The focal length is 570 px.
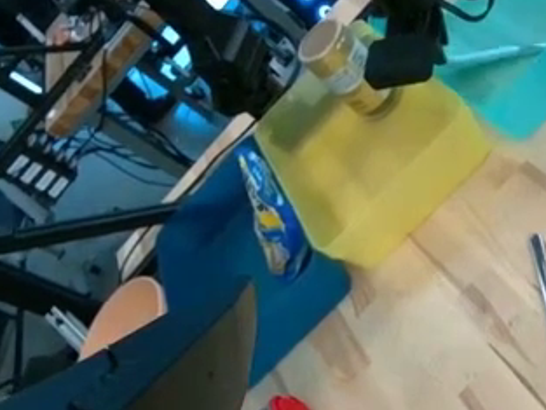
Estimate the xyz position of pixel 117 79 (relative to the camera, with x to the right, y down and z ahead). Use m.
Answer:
(-0.427, -0.355, 1.702)

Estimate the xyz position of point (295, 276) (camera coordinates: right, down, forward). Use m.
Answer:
(0.026, 0.076, 0.606)

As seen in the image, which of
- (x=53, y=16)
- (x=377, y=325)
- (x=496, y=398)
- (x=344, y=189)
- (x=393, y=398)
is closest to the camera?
(x=496, y=398)

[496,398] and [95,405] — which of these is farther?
[496,398]

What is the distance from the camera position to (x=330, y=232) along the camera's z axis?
23.77 inches

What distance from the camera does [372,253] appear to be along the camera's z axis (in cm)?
51.9

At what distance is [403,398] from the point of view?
445mm

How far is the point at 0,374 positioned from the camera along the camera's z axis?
3303 millimetres

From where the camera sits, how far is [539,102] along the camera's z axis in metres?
0.451

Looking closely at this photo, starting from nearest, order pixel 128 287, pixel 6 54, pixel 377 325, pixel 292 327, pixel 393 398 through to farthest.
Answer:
1. pixel 393 398
2. pixel 377 325
3. pixel 292 327
4. pixel 128 287
5. pixel 6 54

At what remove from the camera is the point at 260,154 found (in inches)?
26.29

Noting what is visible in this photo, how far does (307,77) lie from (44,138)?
1.386 meters

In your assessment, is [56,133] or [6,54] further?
[6,54]

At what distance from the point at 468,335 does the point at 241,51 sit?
15.65 inches

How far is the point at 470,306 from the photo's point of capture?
0.439 metres

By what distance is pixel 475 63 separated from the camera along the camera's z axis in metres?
0.572

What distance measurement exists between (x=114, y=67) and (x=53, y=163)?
41.6cm

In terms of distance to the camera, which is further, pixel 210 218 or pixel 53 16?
pixel 53 16

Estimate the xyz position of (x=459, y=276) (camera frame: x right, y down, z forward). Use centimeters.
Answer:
(15.8, 6.1, 46.2)

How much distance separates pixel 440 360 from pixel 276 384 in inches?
7.25

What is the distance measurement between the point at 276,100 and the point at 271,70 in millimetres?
38

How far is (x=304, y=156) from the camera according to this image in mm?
718

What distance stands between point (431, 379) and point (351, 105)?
323 mm
